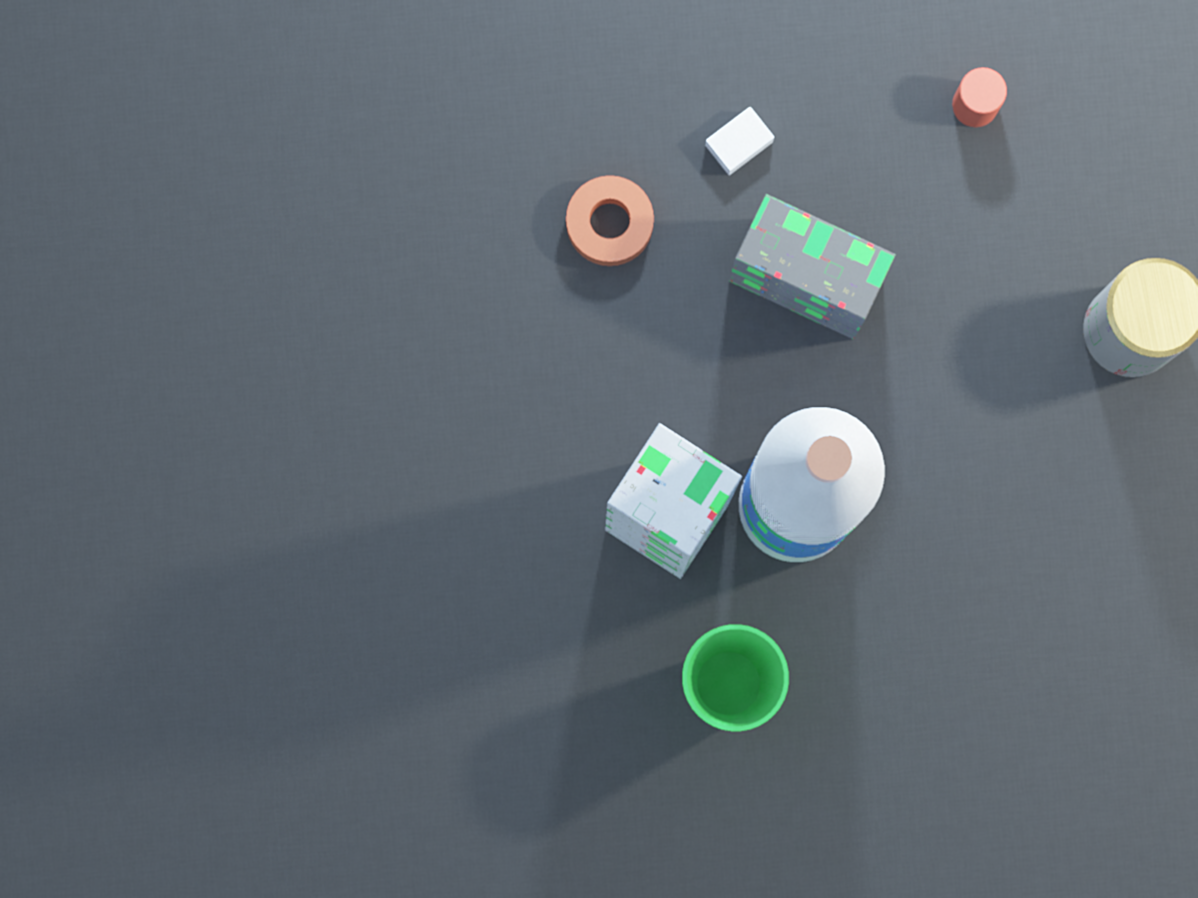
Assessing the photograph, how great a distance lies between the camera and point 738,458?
88.37 inches

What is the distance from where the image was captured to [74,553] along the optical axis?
87.93 inches

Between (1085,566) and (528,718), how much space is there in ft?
1.45

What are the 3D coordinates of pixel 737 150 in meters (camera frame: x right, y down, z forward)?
(0.107, -0.231, 2.255)

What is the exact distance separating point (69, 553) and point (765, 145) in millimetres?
621

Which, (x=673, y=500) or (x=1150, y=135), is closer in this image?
(x=673, y=500)

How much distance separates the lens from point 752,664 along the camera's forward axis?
2222 millimetres

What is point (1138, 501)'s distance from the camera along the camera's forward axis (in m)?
2.24

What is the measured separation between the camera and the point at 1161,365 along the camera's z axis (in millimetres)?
2213

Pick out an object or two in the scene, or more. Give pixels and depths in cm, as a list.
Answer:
- bottle (811,484): 195.9 cm
- cup (735,677): 222.0 cm

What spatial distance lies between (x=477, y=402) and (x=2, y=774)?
45.9 cm

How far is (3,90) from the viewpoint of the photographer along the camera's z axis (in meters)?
2.28

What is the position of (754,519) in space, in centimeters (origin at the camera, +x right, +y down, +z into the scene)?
(11.4, 5.1, 213.2)

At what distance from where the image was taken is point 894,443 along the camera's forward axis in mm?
2247

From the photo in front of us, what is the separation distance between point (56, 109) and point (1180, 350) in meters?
0.88

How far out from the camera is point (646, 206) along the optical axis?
88.53 inches

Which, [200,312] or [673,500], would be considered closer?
[673,500]

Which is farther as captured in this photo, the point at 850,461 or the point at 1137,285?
the point at 1137,285
